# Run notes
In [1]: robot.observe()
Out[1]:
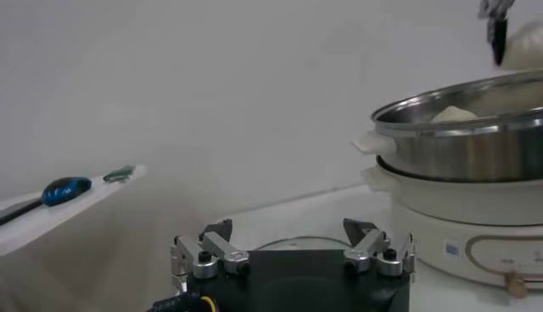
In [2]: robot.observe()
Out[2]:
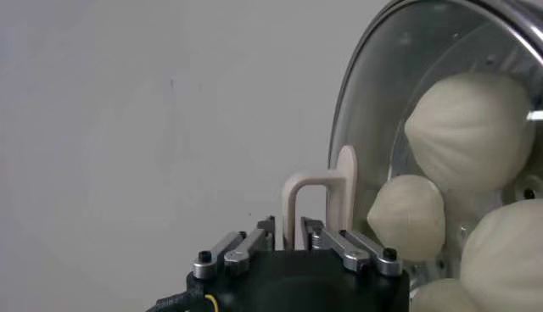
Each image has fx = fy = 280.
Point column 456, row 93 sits 16.4 cm from the camera.
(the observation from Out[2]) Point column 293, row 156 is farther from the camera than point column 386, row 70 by 24.1 cm.
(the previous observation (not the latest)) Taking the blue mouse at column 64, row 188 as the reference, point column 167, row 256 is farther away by 34.3 cm.
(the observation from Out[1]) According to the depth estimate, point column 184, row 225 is 79.7 cm from the camera.
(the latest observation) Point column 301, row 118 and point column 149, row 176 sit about 27.9 cm from each other.
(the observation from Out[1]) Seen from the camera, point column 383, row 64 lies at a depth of 66.1 cm.
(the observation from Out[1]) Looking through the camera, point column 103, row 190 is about 51.9 cm away.
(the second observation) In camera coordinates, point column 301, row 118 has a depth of 47.8 cm.
